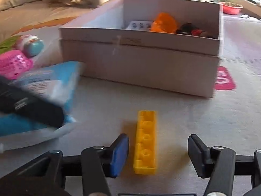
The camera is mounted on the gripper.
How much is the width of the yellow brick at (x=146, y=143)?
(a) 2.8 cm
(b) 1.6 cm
b
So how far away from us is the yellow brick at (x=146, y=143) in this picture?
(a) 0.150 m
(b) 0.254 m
a
